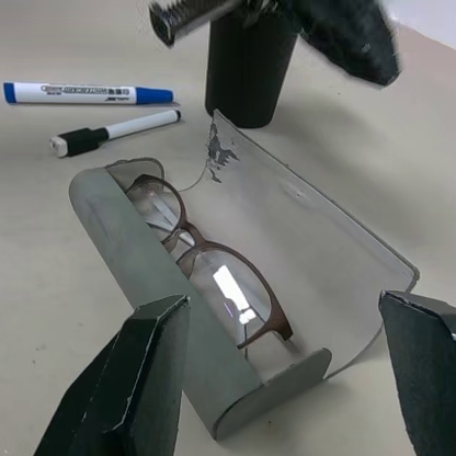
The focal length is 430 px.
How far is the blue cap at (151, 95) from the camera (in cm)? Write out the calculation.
Real span ≈ 2.9 cm
Opposite edges: (136, 95), (172, 95)
Apparent span = 172 − 136 = 36 px
Distance from the camera = focal length × real span / apparent span = 430 × 2.9 / 36 = 34.6 cm
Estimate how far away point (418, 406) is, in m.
0.083
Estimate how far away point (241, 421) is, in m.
0.157
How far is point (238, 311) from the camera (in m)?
0.197
